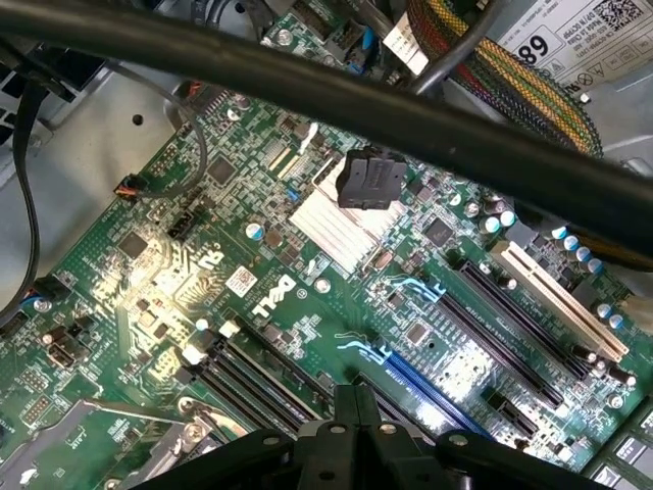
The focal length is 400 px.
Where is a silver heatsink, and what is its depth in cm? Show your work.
Location: (338, 222)
Edges: (315, 187), (378, 241)
Size in the image = √((378 − 315)² + (241 − 187)²) = 83 px
True size ≈ 4.2 cm
Distance from the camera = focal length × true size / size in the image = 400 × 4.2 / 83 = 20.2 cm
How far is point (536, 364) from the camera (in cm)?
22.0
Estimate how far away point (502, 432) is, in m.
0.219
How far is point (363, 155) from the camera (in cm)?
14.1
